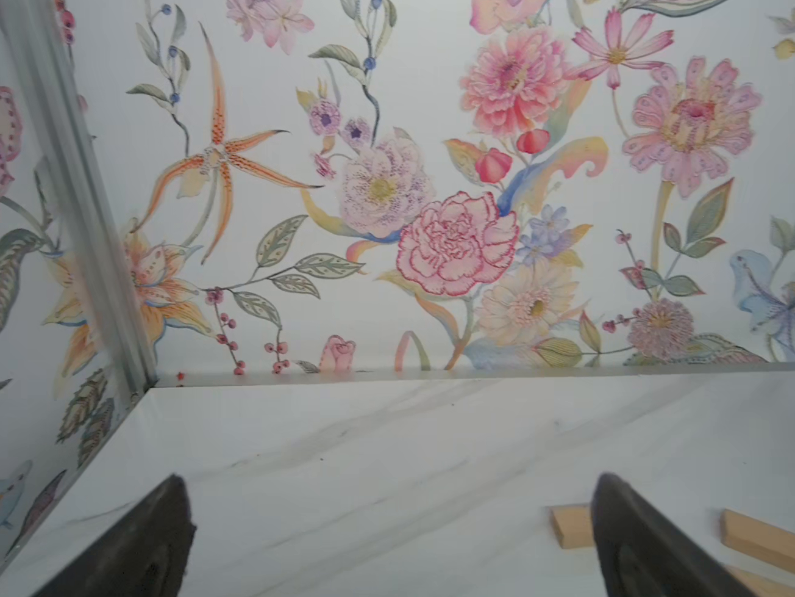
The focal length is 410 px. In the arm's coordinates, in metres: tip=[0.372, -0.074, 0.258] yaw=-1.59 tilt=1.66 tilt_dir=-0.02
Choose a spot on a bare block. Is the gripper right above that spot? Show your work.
Bare block: at (570, 516)
Spot straight below the gripper: below the picture
Gap right in the picture ≈ 0.150 m
Gap up in the picture ≈ 0.182 m
Picture right, in the arm's axes = (cos(yaw), sin(yaw)) = (cos(-1.59), sin(-1.59)) = (-0.019, -1.000)
Picture up, in the arm's axes = (-sin(yaw), cos(yaw)) = (1.000, -0.019)
Move = gap right * picture right + gap up * picture up = 0.150 * (-0.019, -1.000) + 0.182 * (1.000, -0.019) = (0.179, -0.153) m
Target = tip + move = (0.372, -0.074) + (0.179, -0.153) = (0.551, -0.227) m
Distance to move = sqrt(0.179^2 + (-0.153)^2) = 0.235 m
Lined up (within 0.02 m)? 0.235 >= 0.02, so no
